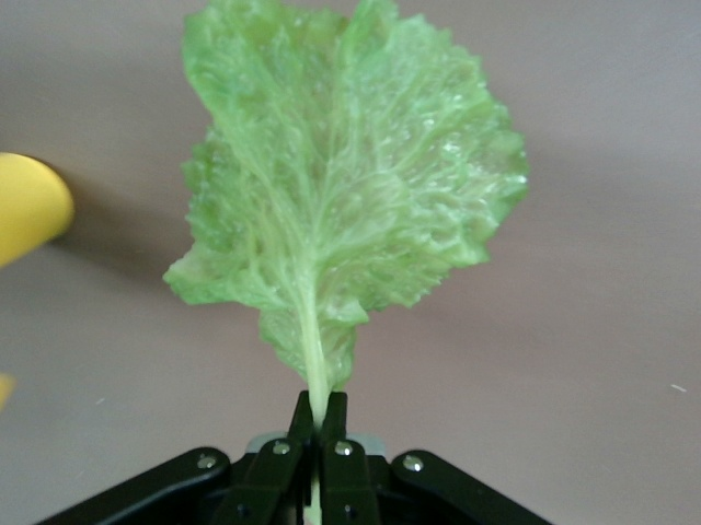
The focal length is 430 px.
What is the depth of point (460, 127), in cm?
13.3
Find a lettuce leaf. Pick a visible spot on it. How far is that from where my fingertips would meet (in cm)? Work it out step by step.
Where the fingertips would meet: at (325, 418), depth ≈ 16.4 cm
Lettuce leaf: at (356, 172), depth ≈ 13.1 cm
Ahead = object depth - fingertip depth = 13.1 - 16.4 = -3.3 cm
Right of the fingertips ≈ 1.2 cm
Down from the fingertips ≈ -8.8 cm
Total distance = sqrt(ahead^2 + right^2 + down^2) = sqrt((-3.3)^2 + 1.2^2 + (-8.8)^2) = 9.5 cm
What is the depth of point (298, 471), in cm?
11.4
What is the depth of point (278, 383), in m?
0.276
